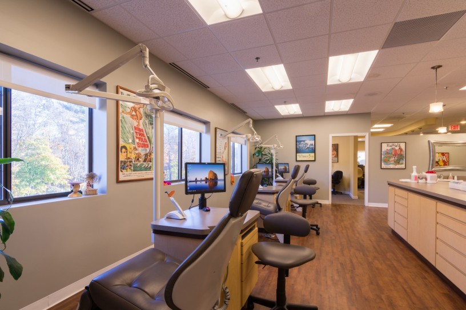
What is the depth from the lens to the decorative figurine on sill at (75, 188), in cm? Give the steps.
Opposite edges: (74, 181), (74, 197)
Actual span parallel to the image plane ≈ 15.4 cm
Span in the image = 197 − 181 = 16 px
Focal length ≈ 230 px
Distance from the camera = focal length × actual span ÷ span in the image = 230 × 15.4 ÷ 16 = 221.4 cm
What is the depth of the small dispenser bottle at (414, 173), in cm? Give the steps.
Opposite edges: (414, 165), (414, 182)
Actual span parallel to the image plane ≈ 27.8 cm
Span in the image = 182 − 165 = 17 px
Distance from the camera = focal length × actual span ÷ span in the image = 230 × 27.8 ÷ 17 = 376.1 cm
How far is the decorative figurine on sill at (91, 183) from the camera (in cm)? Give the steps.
Opposite edges: (92, 172), (90, 195)
Actual span parallel to the image plane ≈ 24.1 cm
Span in the image = √((92 − 90)² + (195 − 172)²) = 23 px
Distance from the camera = focal length × actual span ÷ span in the image = 230 × 24.1 ÷ 23 = 241.0 cm
